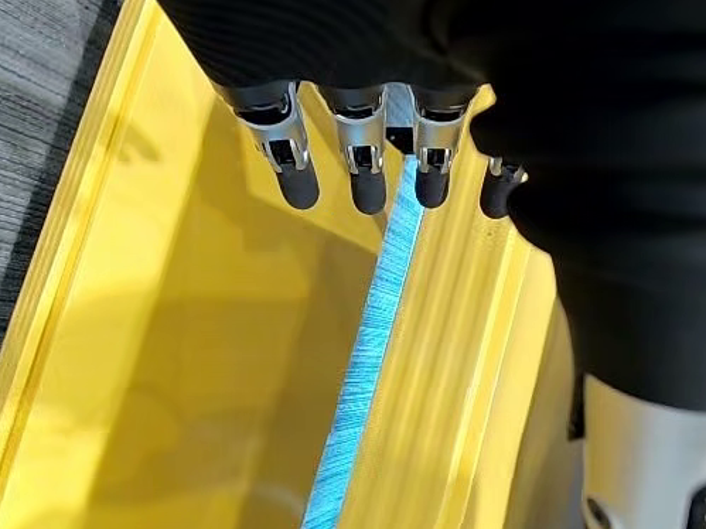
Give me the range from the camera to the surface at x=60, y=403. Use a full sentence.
The camera sees the surface at x=60, y=403 at a depth of 34.1 cm.
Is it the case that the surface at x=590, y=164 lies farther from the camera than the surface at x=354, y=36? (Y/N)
N.
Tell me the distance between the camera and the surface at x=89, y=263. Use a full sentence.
The range from the camera to the surface at x=89, y=263 is 35.1 cm.
